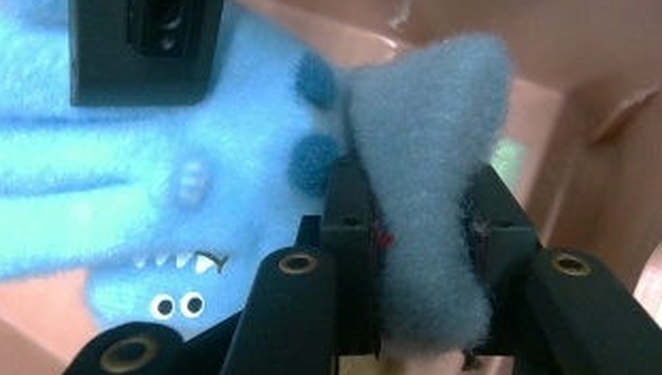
pixel column 103, row 250 camera distance ... 0.101 meters
lens-to-pixel column 73, row 45 distance ... 0.083 meters
front-most of pixel column 154, row 88, pixel column 307, row 292 ... Pixel column 307, row 292
d(pixel column 503, row 335, pixel column 580, row 94) ... 0.104 meters
